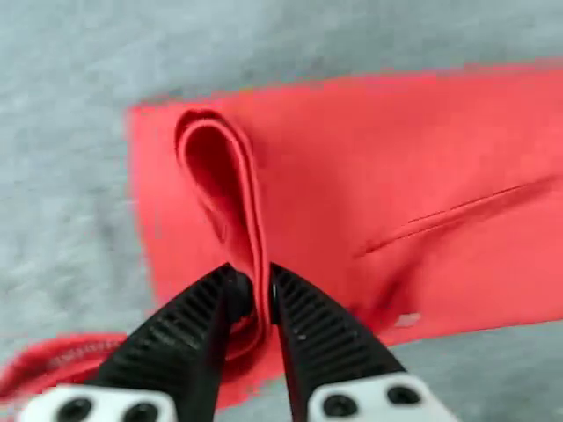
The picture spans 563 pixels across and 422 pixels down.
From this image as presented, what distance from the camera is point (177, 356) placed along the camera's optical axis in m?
0.09

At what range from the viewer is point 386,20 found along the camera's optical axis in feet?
0.62

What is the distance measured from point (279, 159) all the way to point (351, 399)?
116mm

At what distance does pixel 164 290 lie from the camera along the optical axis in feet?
0.61

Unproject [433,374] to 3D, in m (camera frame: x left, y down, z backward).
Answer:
(-0.092, 0.096, -0.229)

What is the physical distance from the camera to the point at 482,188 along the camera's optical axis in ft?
0.59

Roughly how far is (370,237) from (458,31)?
0.357 ft

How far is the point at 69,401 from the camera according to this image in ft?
0.24

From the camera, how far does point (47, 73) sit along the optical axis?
0.18m

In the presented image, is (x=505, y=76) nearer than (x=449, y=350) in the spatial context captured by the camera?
Yes

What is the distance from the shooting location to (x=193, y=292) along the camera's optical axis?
10.8 cm

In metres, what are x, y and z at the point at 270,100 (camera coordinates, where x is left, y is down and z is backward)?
(0.000, -0.044, -0.169)

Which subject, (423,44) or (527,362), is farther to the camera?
(527,362)

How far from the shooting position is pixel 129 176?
0.19 meters

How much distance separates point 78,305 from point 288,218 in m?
0.11

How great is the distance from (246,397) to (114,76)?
174 mm

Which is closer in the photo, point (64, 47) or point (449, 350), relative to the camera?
point (64, 47)

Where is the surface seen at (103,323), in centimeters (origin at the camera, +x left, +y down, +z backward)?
(8.3, 5.9, -20.0)

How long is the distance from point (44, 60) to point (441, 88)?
17.2 cm

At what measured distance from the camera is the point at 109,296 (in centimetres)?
19.7

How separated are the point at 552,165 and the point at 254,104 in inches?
5.24
